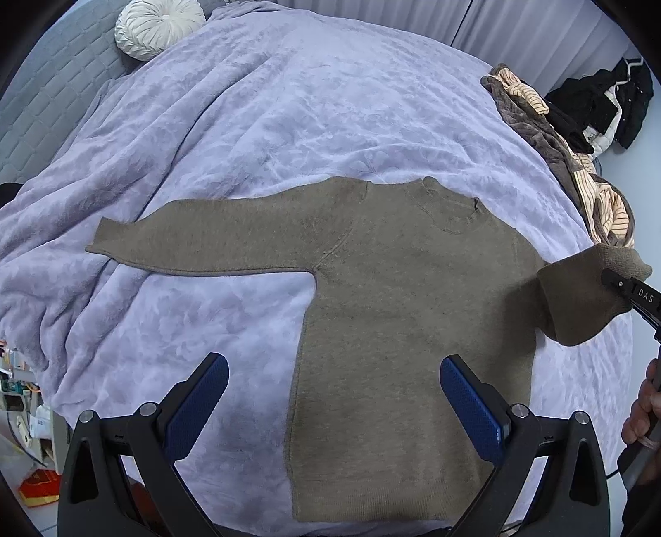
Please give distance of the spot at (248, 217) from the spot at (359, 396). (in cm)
29.4 centimeters
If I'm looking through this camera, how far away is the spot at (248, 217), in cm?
35.9 centimeters
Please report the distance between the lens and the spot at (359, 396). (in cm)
29.9 centimeters
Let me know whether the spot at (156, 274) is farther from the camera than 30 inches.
no
